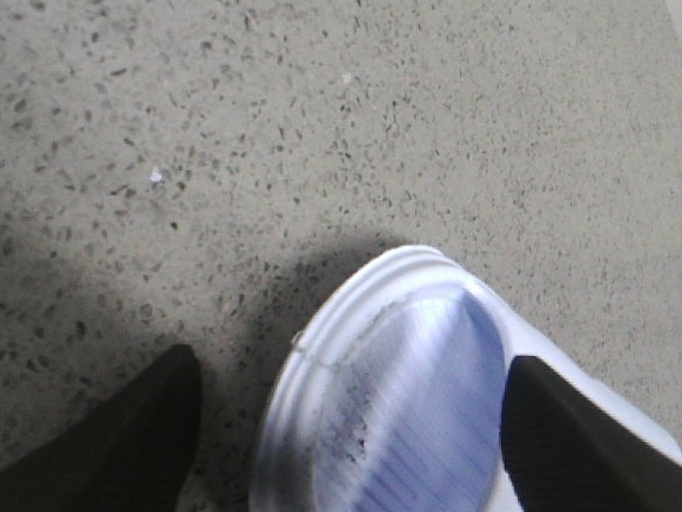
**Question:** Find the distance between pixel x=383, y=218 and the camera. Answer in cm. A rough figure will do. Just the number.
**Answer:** 18

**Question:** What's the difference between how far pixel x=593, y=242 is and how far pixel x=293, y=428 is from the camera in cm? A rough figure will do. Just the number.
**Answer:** 16

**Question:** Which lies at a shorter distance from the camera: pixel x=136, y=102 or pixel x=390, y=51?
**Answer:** pixel x=136, y=102

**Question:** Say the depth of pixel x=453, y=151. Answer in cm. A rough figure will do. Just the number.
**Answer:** 20

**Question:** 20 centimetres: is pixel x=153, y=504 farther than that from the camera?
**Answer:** no

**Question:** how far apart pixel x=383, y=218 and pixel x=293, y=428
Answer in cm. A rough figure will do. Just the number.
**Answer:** 8

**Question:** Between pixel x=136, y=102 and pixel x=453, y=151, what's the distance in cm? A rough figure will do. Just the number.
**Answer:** 11

